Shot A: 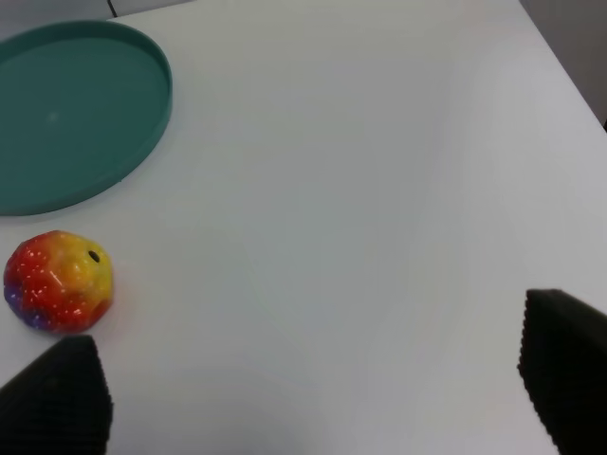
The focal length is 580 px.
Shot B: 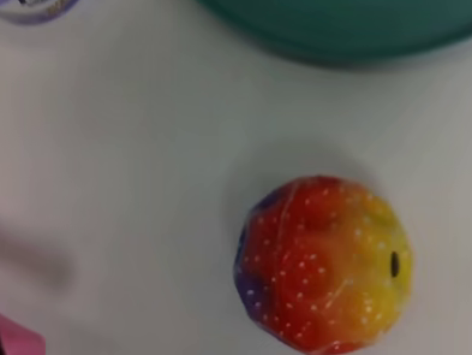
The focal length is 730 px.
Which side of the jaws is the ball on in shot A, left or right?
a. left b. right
a
